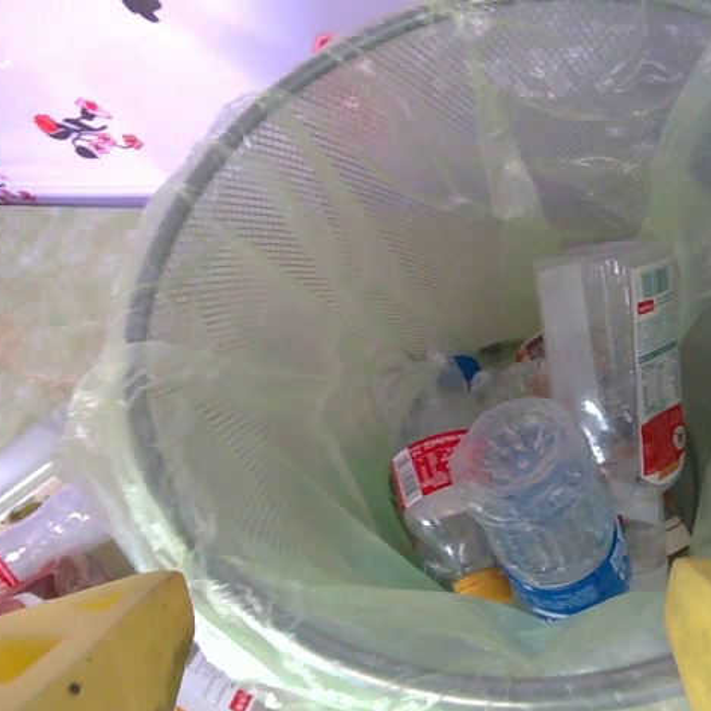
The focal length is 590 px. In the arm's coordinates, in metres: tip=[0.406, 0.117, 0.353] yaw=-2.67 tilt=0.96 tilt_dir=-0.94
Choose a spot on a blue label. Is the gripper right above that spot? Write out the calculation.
Blue label: at (581, 590)
Spot straight below the gripper: (492, 630)
Offset right in the image ≈ 0.025 m
Offset up in the image ≈ 0.027 m
Image right, in the arm's axes = (cos(yaw), sin(yaw)) = (cos(-2.67), sin(-2.67)) = (-0.891, -0.454)
Image up, in the arm's axes = (-sin(yaw), cos(yaw)) = (0.454, -0.891)
Move = offset right * image right + offset up * image up = 0.025 * (-0.891, -0.454) + 0.027 * (0.454, -0.891) = (-0.010, -0.035) m
New position = tip + move = (0.406, 0.117) + (-0.010, -0.035) = (0.396, 0.082) m
Length of the move = sqrt((-0.010)^2 + (-0.035)^2) = 0.036 m
Lined up (within 0.02 m)? 0.036 >= 0.02, so no
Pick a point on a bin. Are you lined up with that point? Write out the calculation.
Bin: at (277, 302)
Spot straight below the gripper: (492, 630)
Offset right in the image ≈ -0.093 m
Offset up in the image ≈ 0.144 m
Image right, in the arm's axes = (cos(yaw), sin(yaw)) = (cos(-2.67), sin(-2.67)) = (-0.891, -0.454)
Image up, in the arm's axes = (-sin(yaw), cos(yaw)) = (0.454, -0.891)
Move = offset right * image right + offset up * image up = -0.093 * (-0.891, -0.454) + 0.144 * (0.454, -0.891) = (0.148, -0.086) m
New position = tip + move = (0.406, 0.117) + (0.148, -0.086) = (0.554, 0.031) m
Length of the move = sqrt(0.148^2 + (-0.086)^2) = 0.171 m
Lined up (within 0.02 m)? 0.171 >= 0.02, so no
